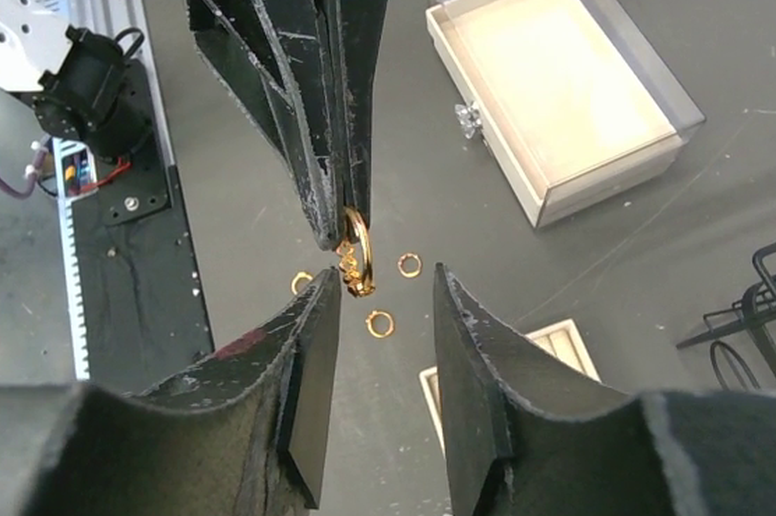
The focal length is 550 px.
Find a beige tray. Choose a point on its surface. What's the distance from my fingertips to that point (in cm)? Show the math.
Where the fingertips would meet: pixel (386, 281), depth ≈ 14.9 cm
Beige tray: pixel (563, 105), depth ≈ 49.9 cm
Forward = object depth - fingertip depth = 49.9 - 14.9 = 35.0 cm
Right of the fingertips ≈ 15.2 cm
Down from the fingertips ≈ -11.3 cm
Total distance = √(forward² + right² + down²) = √(35.0² + 15.2² + (-11.3)²) = 39.8 cm
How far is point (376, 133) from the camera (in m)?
0.562
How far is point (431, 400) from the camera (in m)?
0.435
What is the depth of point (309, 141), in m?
0.130
